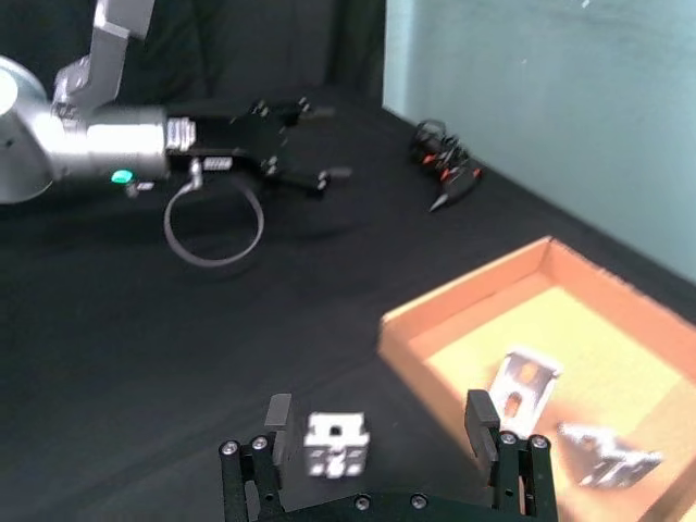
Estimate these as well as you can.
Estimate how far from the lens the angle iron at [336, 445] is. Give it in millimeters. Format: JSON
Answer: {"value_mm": 241}
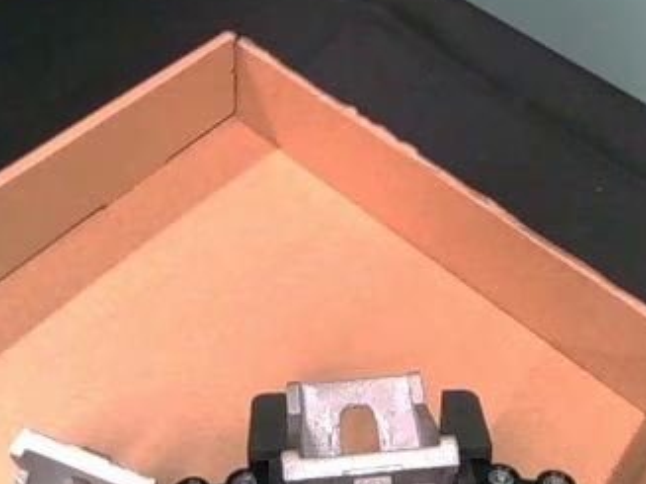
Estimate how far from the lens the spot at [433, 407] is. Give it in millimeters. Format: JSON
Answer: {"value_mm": 246}
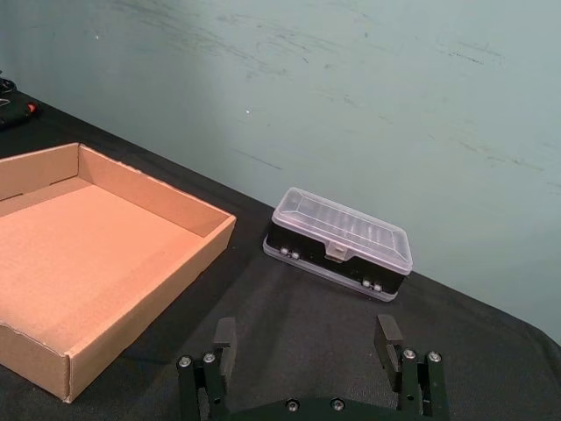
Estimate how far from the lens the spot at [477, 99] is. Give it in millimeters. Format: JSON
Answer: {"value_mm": 577}
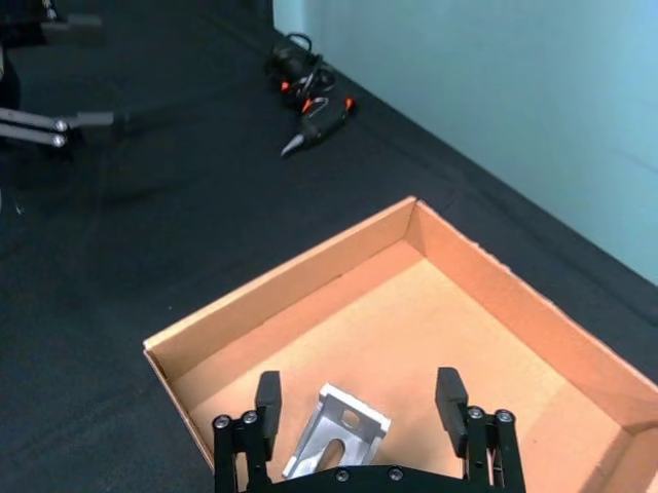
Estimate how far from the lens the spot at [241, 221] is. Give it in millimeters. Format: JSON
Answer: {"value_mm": 317}
